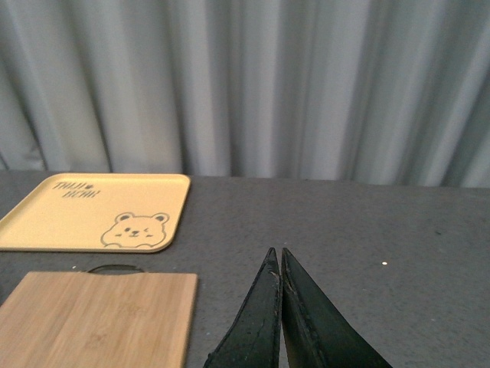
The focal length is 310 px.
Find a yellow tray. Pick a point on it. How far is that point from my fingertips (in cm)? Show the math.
Where the fingertips would meet: pixel (269, 256), depth ≈ 10.0 cm
Yellow tray: pixel (75, 212), depth ≈ 56.4 cm
Forward = object depth - fingertip depth = 56.4 - 10.0 = 46.4 cm
Right of the fingertips ≈ -32.4 cm
Down from the fingertips ≈ 2.4 cm
Distance = sqrt(forward^2 + right^2 + down^2) = sqrt(46.4^2 + (-32.4)^2 + 2.4^2) = 56.6 cm
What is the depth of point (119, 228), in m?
0.526
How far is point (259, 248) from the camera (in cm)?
48.6
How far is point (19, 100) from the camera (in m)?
0.620
